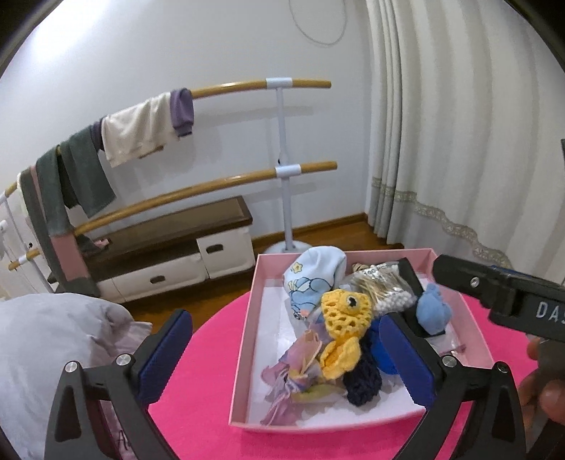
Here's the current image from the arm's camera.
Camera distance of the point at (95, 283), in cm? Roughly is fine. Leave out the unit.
92
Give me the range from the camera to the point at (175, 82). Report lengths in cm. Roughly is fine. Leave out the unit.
92
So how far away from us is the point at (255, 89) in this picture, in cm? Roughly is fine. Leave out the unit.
87
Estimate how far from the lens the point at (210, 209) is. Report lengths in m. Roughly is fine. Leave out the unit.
1.24
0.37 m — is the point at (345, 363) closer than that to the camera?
Yes.
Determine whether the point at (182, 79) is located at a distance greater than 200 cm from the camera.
No.
